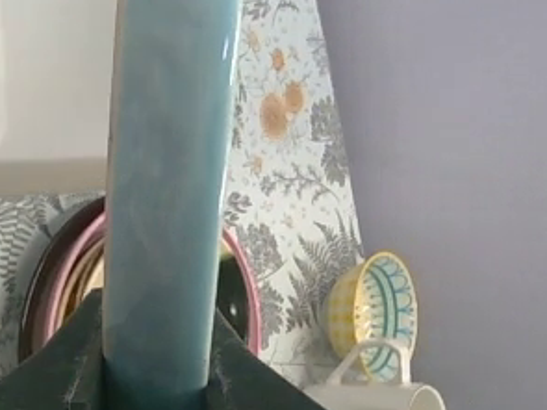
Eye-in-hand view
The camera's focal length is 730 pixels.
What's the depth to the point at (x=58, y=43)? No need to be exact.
0.37m, roughly.

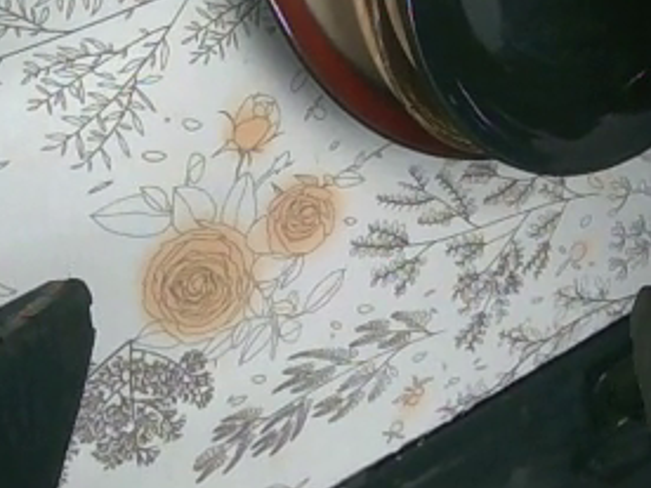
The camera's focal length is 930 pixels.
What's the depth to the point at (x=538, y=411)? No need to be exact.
0.42m, roughly.

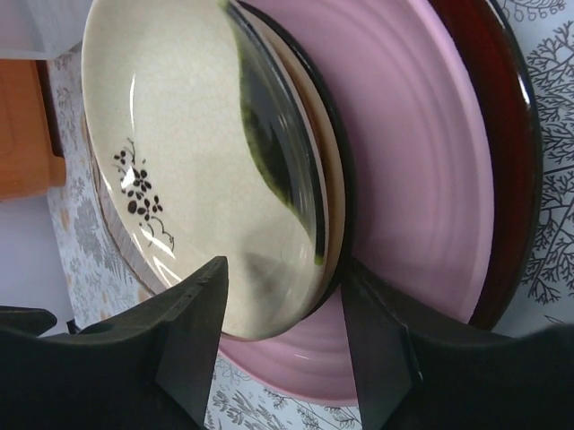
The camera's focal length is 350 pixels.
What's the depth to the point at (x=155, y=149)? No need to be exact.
0.19m, roughly.

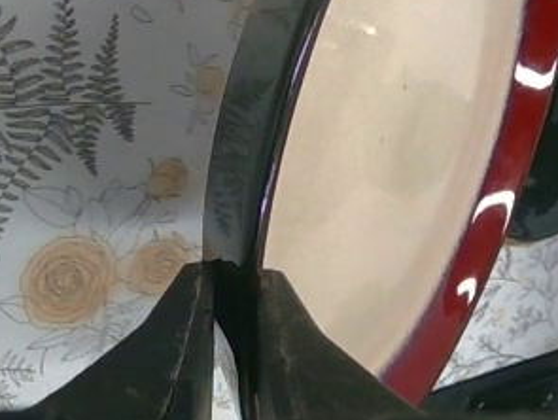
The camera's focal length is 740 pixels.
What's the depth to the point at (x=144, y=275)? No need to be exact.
0.31m, roughly.

